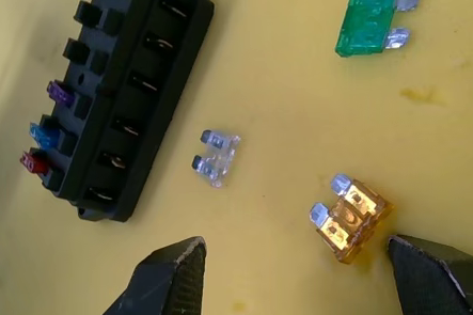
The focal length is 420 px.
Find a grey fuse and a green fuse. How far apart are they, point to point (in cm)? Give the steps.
Grey fuse: pixel (218, 157), depth ≈ 13.9 cm
Green fuse: pixel (374, 19), depth ≈ 10.6 cm
Difference in the image plane ≈ 5.3 cm
Depth difference = 13.9 - 10.6 = 3.3 cm
Distance = √(difference in the image plane² + depth difference²) = √(5.3² + 3.3²) = 6.2 cm
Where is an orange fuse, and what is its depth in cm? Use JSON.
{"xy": [348, 219], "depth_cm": 10.3}
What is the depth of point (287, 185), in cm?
12.2
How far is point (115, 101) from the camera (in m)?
0.155
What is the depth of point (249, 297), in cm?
12.4
